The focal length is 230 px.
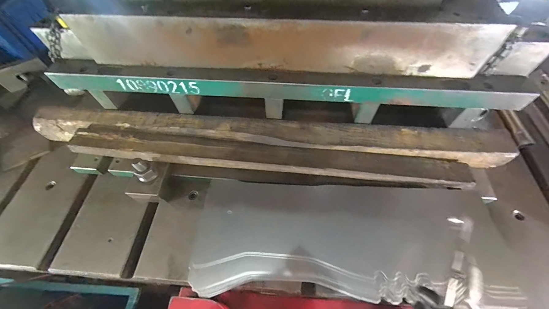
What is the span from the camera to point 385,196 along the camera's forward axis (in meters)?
0.53

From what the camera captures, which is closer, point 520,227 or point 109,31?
point 109,31

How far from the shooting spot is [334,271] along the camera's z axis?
17.67 inches

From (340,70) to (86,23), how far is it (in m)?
0.51

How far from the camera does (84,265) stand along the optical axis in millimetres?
518

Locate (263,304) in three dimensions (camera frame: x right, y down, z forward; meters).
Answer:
(-0.023, 0.312, 0.489)

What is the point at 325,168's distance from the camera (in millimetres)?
549

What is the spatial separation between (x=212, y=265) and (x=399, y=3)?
60.2 centimetres

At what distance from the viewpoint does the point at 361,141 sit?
1.865ft

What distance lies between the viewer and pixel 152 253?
53.6cm

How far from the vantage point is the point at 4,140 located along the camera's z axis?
2.224 ft

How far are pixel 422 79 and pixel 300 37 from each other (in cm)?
27.9

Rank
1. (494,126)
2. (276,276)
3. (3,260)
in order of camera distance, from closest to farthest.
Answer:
(276,276)
(3,260)
(494,126)

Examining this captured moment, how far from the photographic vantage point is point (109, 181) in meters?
0.62

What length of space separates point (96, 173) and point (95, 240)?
0.18 meters

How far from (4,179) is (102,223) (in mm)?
324

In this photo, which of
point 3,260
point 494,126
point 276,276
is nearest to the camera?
point 276,276

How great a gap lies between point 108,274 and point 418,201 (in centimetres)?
69.8

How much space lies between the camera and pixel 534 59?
0.46m

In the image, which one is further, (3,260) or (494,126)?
(494,126)

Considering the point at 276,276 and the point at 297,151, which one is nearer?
the point at 276,276

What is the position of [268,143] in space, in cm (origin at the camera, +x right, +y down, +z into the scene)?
(-1.6, -2.8, 58.0)

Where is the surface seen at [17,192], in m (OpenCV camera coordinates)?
(-0.660, 0.097, 0.603)
